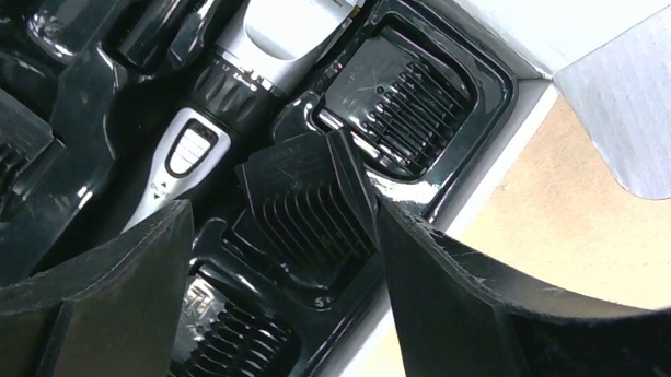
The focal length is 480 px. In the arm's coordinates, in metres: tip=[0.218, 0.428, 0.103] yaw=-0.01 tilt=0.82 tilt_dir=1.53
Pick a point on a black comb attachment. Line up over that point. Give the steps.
Black comb attachment: at (304, 179)
Going straight down, the gripper lands at: (284, 200)
Gap right in the image ~ 0.008 m
Gap up in the image ~ 0.008 m
Image right, in the arm's axes = (cos(yaw), sin(yaw)) = (cos(-0.01), sin(-0.01)) = (1.000, -0.010)
Image up, in the arm's axes = (-sin(yaw), cos(yaw)) = (0.010, 1.000)
Move = gap right * image right + gap up * image up = 0.008 * (1.000, -0.010) + 0.008 * (0.010, 1.000) = (0.008, 0.008) m
Goal = tip + move = (0.218, 0.428) + (0.008, 0.008) = (0.226, 0.436) m
Distance to move = sqrt(0.008**2 + 0.008**2) = 0.011 m
Lined up already (within 0.02 m)? 0.011 < 0.02, so yes
